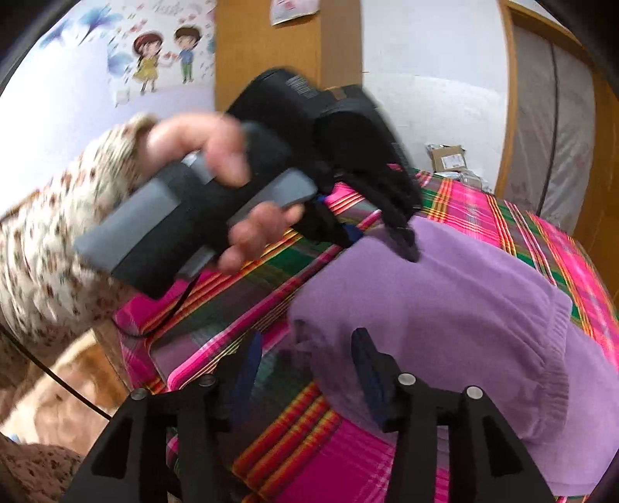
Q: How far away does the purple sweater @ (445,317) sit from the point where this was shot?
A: 5.6 in
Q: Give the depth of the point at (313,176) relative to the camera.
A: 5.1 in
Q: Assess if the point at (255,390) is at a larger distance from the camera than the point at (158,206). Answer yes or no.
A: yes
